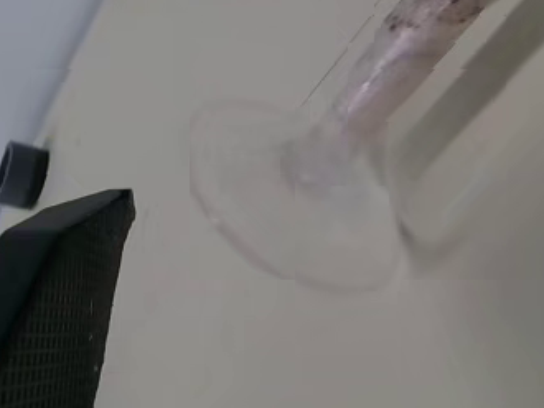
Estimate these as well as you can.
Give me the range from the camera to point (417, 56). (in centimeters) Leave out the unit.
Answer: 15.2
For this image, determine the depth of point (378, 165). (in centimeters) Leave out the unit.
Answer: 19.7
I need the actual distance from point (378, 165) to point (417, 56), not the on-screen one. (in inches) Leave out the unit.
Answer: 2.0
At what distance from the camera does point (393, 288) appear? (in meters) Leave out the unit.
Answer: 0.182
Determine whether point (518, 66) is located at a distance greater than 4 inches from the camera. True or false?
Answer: True.
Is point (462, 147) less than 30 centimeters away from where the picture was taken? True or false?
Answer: True.
